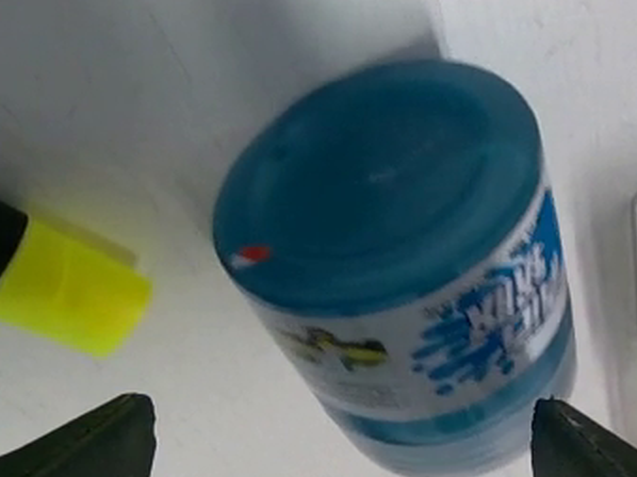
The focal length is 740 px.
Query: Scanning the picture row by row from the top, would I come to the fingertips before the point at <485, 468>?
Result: Yes
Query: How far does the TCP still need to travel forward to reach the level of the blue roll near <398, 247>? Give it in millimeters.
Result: About 11 millimeters
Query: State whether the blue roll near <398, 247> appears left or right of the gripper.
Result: Right
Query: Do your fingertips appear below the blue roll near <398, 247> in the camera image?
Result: Yes
